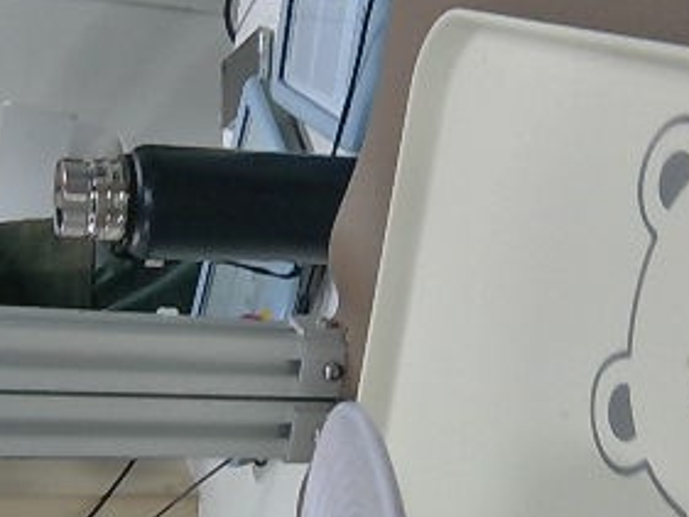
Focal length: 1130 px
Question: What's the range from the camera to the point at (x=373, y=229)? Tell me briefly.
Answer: From the lens, the point at (x=373, y=229) is about 51.5cm away.

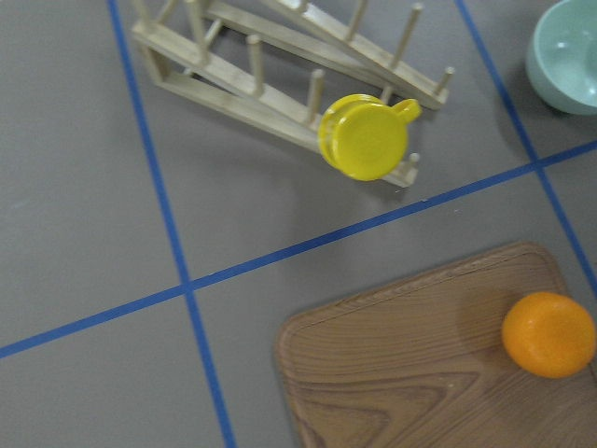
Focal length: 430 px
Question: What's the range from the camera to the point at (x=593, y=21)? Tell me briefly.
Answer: From the lens, the point at (x=593, y=21) is about 48.0cm away.

